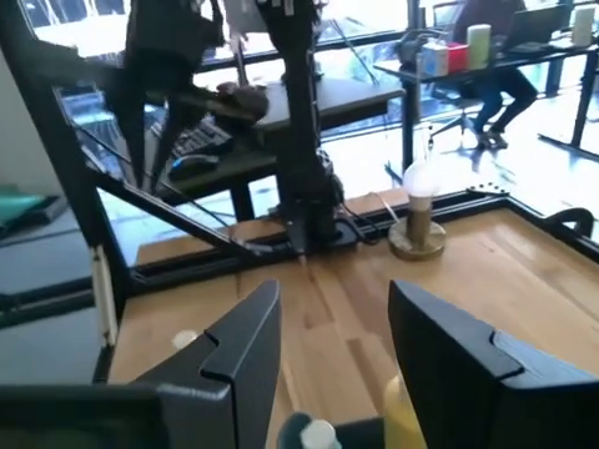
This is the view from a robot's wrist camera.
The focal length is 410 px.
**Question:** Checking: how far is the spot at pixel (280, 379) from my camera right now?
1: 30.9 centimeters 2: 80.4 centimeters 3: 49.8 centimeters 4: 19.1 centimeters
**Answer:** 3

**Question:** Could you tell me how far apart the spot at pixel (124, 101) and the spot at pixel (280, 379) really are?
1: 17.8 centimeters 2: 4.4 centimeters 3: 35.9 centimeters 4: 8.8 centimeters
**Answer:** 3

**Question:** What distance is the spot at pixel (383, 61) from the camera at?
1: 283.2 centimeters 2: 561.5 centimeters 3: 201.1 centimeters 4: 398.7 centimeters
**Answer:** 1

**Question:** Guess how far the spot at pixel (448, 387) is from the lens.
1: 7.3 centimeters 2: 3.4 centimeters 3: 1.6 centimeters 4: 0.7 centimeters
**Answer:** 1

**Question:** Given the spot at pixel (544, 53) and the spot at pixel (444, 210), return the one closer to the camera.
1: the spot at pixel (444, 210) 2: the spot at pixel (544, 53)
**Answer:** 1

**Question:** What's the distance from my viewpoint to the spot at pixel (129, 125)?
1: 7.3 centimeters 2: 15.2 centimeters 3: 64.8 centimeters 4: 31.3 centimeters
**Answer:** 4

**Question:** what is distance between the spot at pixel (383, 61) and the spot at pixel (444, 210)
1: 451.3 centimeters 2: 236.1 centimeters
**Answer:** 2

**Question:** Depth to the spot at pixel (124, 101), please.
1: 63.6 centimeters 2: 30.9 centimeters 3: 44.3 centimeters
**Answer:** 2

